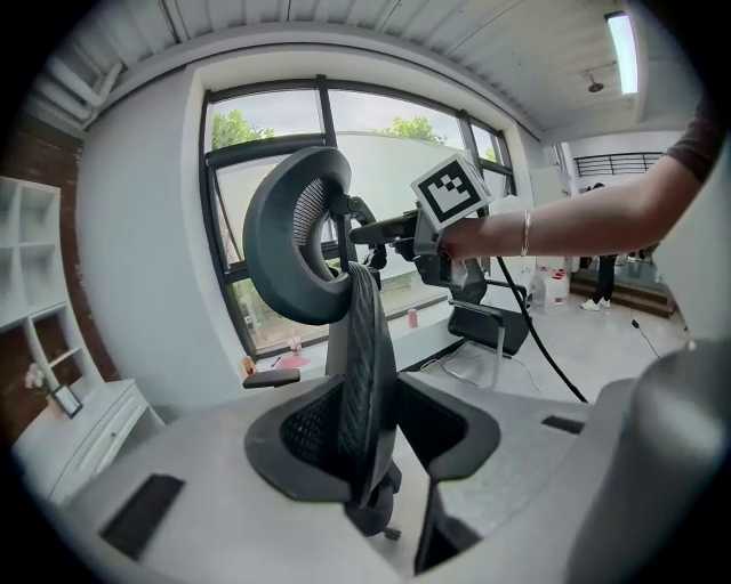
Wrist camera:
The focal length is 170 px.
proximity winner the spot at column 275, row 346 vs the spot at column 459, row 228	The spot at column 459, row 228
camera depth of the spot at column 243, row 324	1139mm
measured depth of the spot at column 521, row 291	1044mm
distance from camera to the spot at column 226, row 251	1015mm
